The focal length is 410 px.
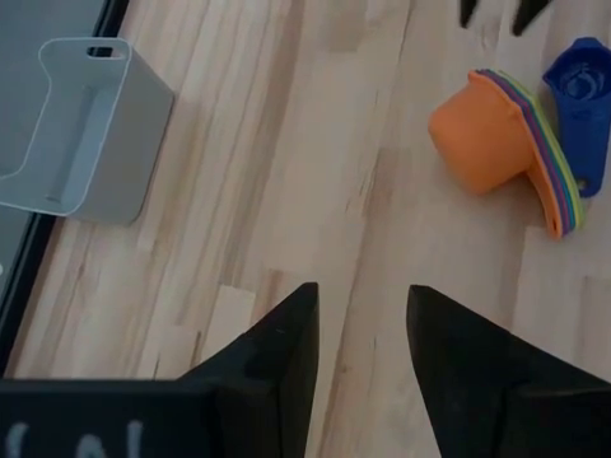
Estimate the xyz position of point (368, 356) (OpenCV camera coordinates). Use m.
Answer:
(0.056, 0.113, 0.359)

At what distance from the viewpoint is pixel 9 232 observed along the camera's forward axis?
1.75m

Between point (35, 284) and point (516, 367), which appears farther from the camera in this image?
point (35, 284)

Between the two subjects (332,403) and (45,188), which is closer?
(332,403)

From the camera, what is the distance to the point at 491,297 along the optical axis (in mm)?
337

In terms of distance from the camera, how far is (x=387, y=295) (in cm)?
36.6

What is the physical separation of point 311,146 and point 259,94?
9.5cm

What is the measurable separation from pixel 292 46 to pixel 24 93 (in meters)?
1.92

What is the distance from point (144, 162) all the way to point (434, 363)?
1.482 feet

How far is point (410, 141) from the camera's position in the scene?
0.39 meters

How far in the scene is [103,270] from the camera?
0.48m

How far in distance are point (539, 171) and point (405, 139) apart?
0.425 ft

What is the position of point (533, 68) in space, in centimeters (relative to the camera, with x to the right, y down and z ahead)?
(21.2, -14.9, 36.8)

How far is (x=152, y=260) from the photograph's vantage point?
1.512 ft

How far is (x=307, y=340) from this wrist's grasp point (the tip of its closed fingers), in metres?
0.03

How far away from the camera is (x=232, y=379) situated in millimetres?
60

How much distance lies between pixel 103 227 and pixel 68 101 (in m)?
0.17

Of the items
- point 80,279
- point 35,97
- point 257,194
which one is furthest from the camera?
point 35,97

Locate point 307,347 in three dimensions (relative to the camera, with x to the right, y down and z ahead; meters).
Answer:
(0.001, 0.025, 0.087)

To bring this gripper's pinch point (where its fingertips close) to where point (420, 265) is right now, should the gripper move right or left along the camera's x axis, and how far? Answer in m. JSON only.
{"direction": "right", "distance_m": 0.087}

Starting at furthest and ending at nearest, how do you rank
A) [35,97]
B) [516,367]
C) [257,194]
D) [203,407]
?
[35,97], [257,194], [516,367], [203,407]

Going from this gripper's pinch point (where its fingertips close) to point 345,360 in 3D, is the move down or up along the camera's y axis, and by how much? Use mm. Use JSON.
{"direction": "down", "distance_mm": 98}

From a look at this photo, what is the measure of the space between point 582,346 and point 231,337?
0.31 metres

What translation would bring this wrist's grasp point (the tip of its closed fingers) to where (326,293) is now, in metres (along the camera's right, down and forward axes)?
(0.004, 0.040, 0.277)

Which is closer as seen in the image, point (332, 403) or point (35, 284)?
point (332, 403)

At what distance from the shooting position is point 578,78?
33.8cm

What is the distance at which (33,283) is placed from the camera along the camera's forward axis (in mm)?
511
